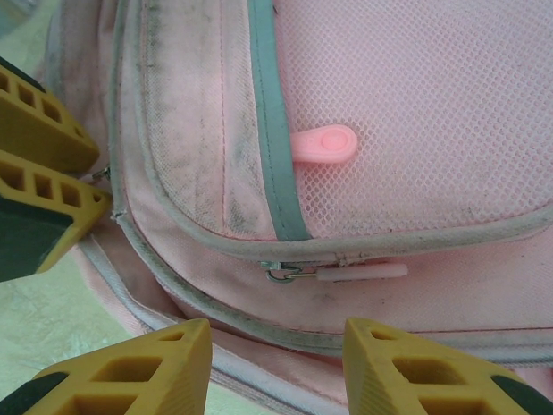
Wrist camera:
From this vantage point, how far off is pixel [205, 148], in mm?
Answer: 129 mm.
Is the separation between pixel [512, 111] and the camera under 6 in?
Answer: Yep.
